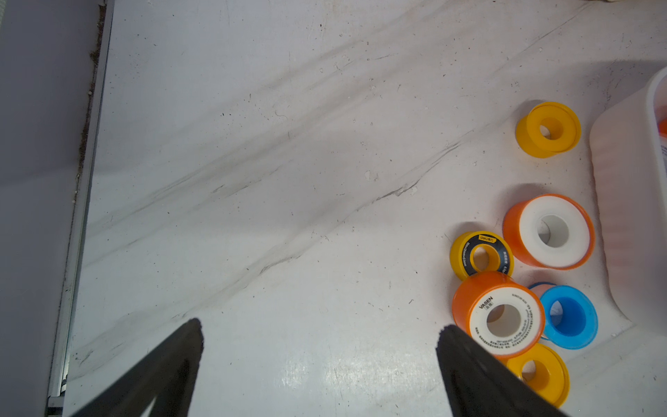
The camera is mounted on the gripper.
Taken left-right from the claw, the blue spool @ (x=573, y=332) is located 0.24 m to the right.
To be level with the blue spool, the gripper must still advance 0.09 m.
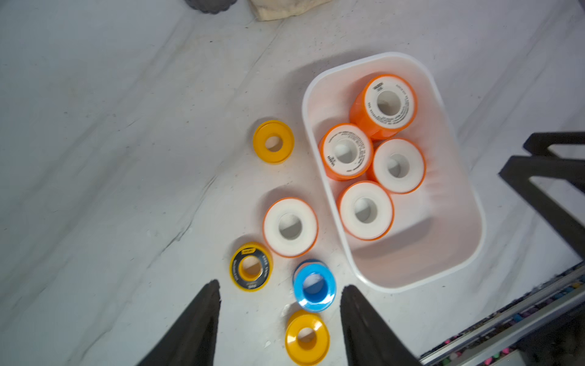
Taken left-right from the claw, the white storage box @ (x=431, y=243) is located 0.20 m to the right.
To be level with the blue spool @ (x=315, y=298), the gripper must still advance 0.11 m.
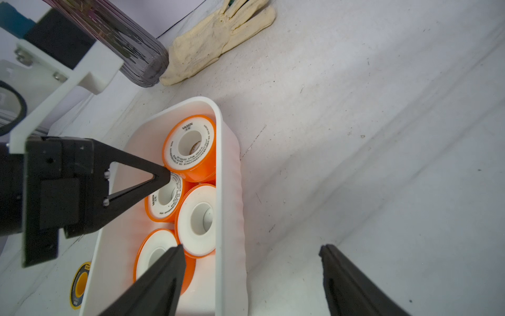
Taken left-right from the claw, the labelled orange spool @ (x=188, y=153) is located 0.07 m to the left.
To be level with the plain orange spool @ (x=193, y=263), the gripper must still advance 0.07 m.
